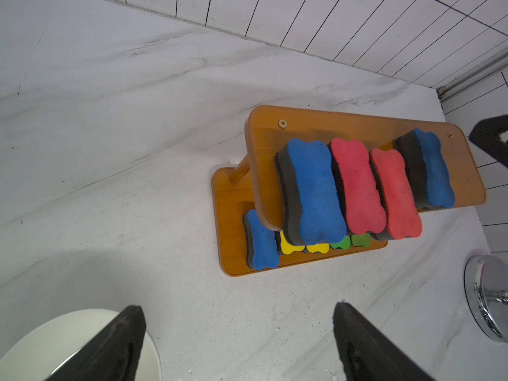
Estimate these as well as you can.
Does the extended centerline of the gripper come within 4 centimetres of the blue eraser seen at (x=263, y=256)?
A) Yes
B) No
B) No

How far ahead, along the approach direction, is the red eraser seen at (x=404, y=225) from the gripper fingers?
A) 14.6 centimetres
B) 28.7 centimetres
C) 7.5 centimetres
C) 7.5 centimetres

what sideways move puts the gripper in line with the red eraser seen at (x=404, y=225)?
A) right by 13.3 centimetres
B) left by 13.3 centimetres
A) right by 13.3 centimetres

